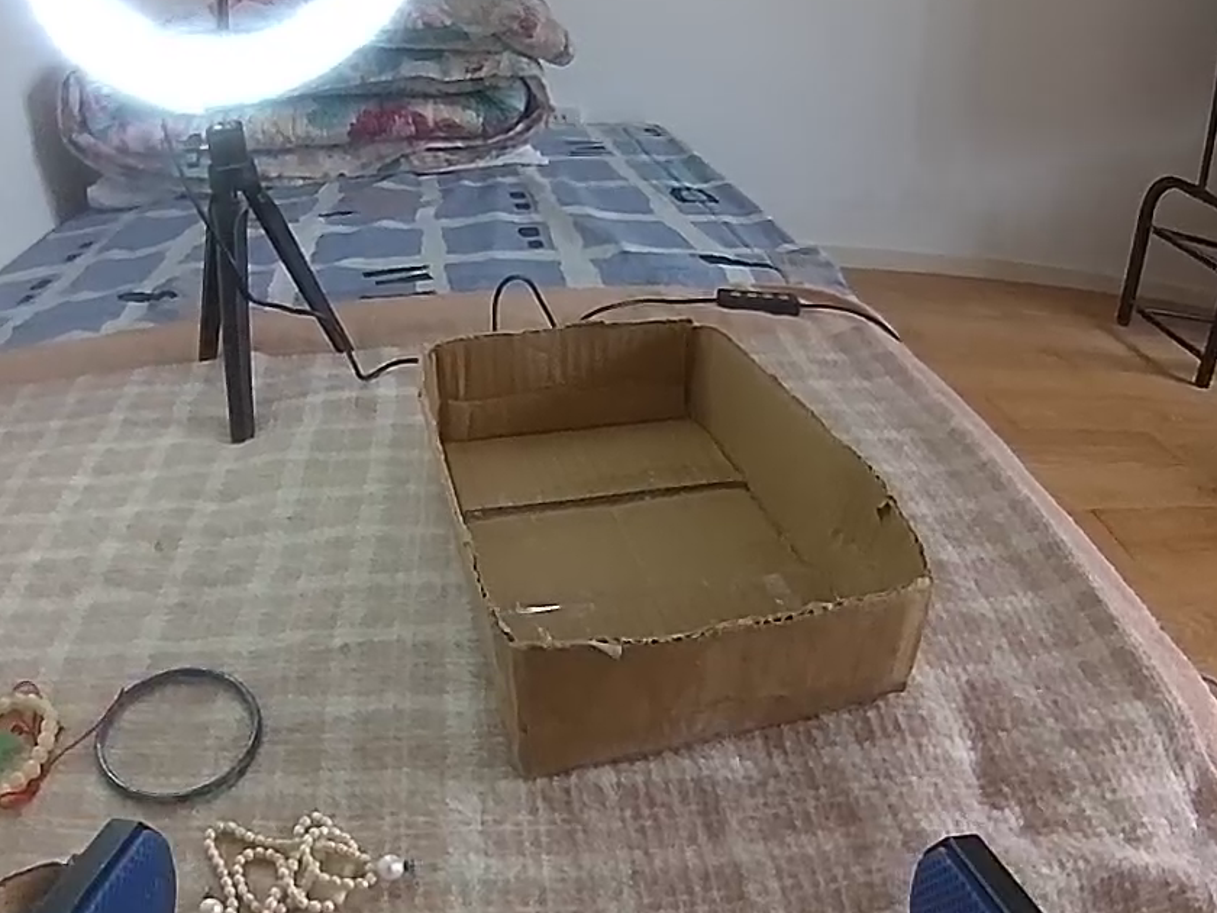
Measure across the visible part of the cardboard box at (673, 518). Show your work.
Real span: about 18.9 cm
Edges: (470, 565), (873, 472)
Span in pixels = sqrt((873 - 470)^2 + (565 - 472)^2) = 414 px
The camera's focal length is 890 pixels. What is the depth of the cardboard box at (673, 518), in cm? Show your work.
Distance from the camera = focal length * real span / span in pixels = 890 * 18.9 / 414 = 40.6 cm
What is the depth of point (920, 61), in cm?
154.9
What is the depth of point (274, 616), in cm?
39.4
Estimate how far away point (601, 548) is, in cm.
42.2
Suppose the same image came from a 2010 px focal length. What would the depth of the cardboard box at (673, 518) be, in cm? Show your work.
Distance from the camera = focal length * real span / span in pixels = 2010 * 18.9 / 414 = 91.8 cm
